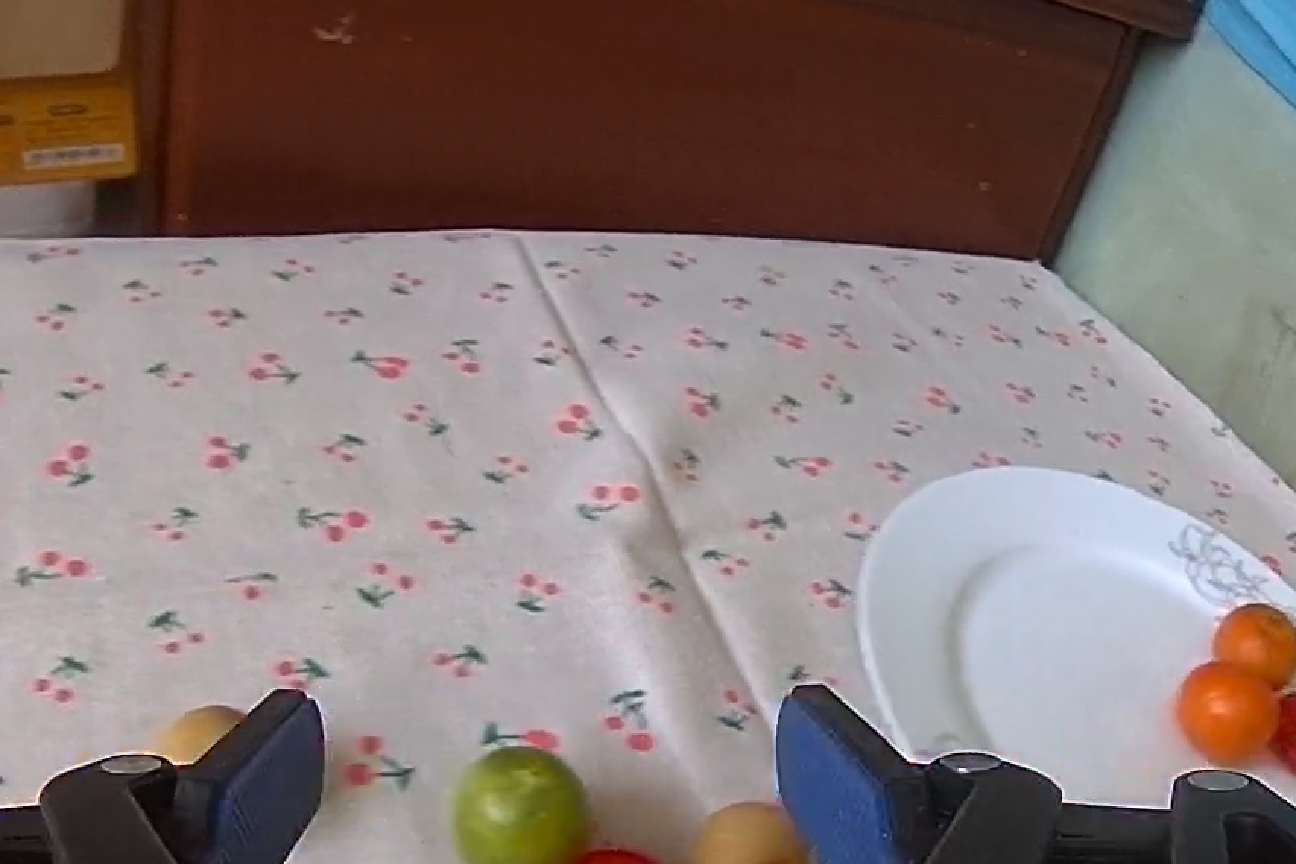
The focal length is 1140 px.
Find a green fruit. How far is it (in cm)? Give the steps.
Location: (521, 823)
Edge pixels: (453, 823), (587, 806)
Apparent size = sqrt((587 - 453)^2 + (823 - 806)^2) = 135 px
Physical size: about 2.7 cm
Distance from the camera = focal length * physical size / apparent size = 1140 * 2.7 / 135 = 22.8 cm
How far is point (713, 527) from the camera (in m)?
0.332
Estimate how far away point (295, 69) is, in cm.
40.8
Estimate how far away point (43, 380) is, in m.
0.324
